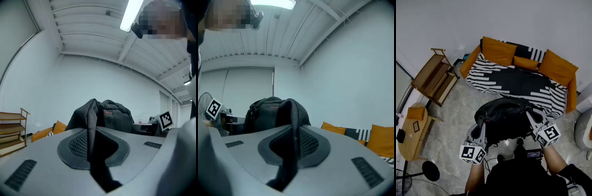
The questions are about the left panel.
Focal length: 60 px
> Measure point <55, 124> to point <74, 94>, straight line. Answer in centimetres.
Roughly 80.6 cm
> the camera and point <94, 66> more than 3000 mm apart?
No
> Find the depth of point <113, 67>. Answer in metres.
Roughly 1.590 m
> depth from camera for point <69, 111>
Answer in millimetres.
Roughly 1186 mm
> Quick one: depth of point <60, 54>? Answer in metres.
Roughly 1.318 m
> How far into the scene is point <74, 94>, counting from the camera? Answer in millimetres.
Roughly 1278 mm
